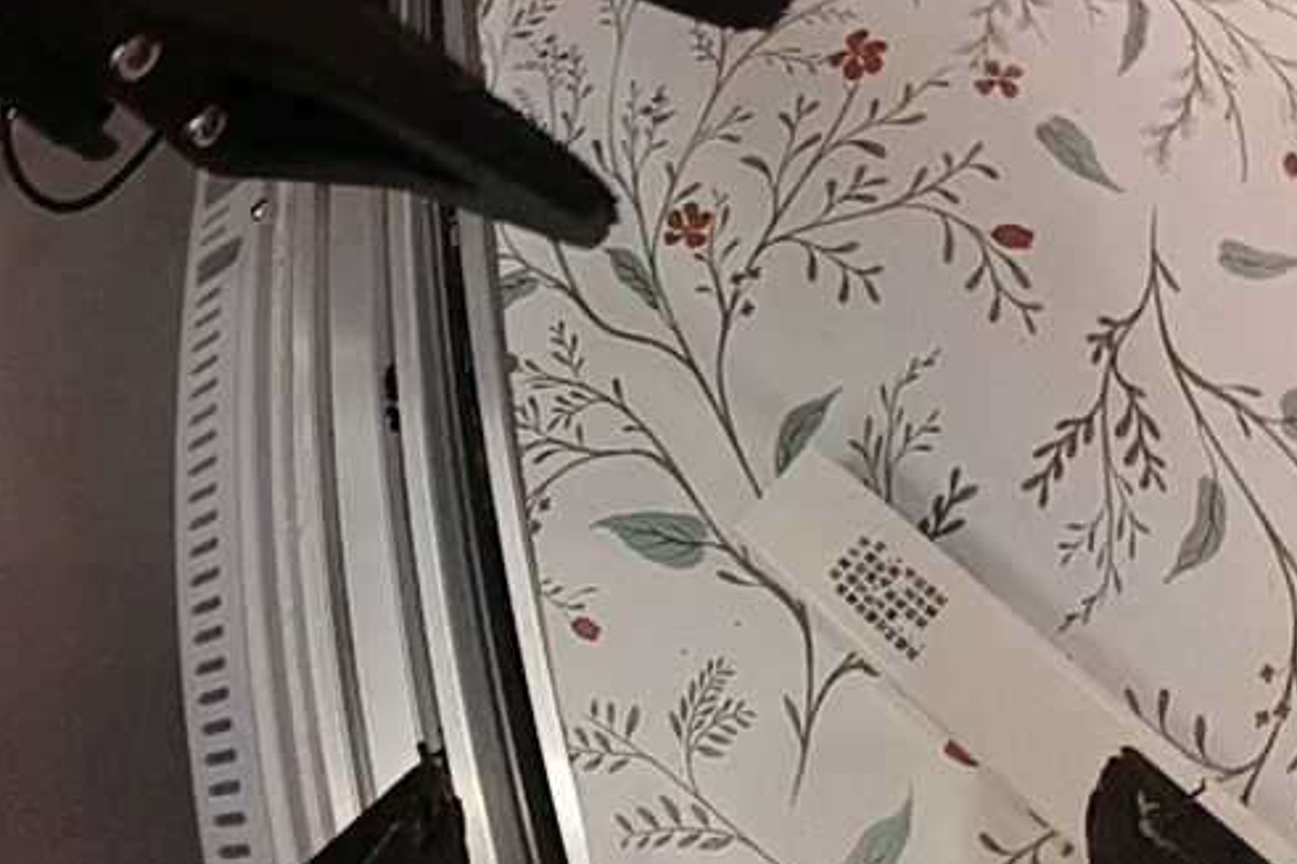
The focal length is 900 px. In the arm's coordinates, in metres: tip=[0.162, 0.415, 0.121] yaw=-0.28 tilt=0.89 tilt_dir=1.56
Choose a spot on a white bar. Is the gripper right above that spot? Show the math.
White bar: pixel (965, 667)
Spot straight below the gripper: (931, 749)
Gap right in the image ≈ 0.012 m
Gap up in the image ≈ 0.018 m
Image right, in the arm's axes = (cos(yaw), sin(yaw)) = (cos(-0.28), sin(-0.28)) = (0.961, -0.276)
Image up, in the arm's axes = (-sin(yaw), cos(yaw)) = (0.276, 0.961)
Move = gap right * image right + gap up * image up = 0.012 * (0.961, -0.276) + 0.018 * (0.276, 0.961) = (0.017, 0.014) m
New position = tip + move = (0.162, 0.415) + (0.017, 0.014) = (0.179, 0.429) m
Length of the move = sqrt(0.017^2 + 0.014^2) = 0.022 m
Lined up (within 0.02 m)? 0.022 >= 0.02, so no
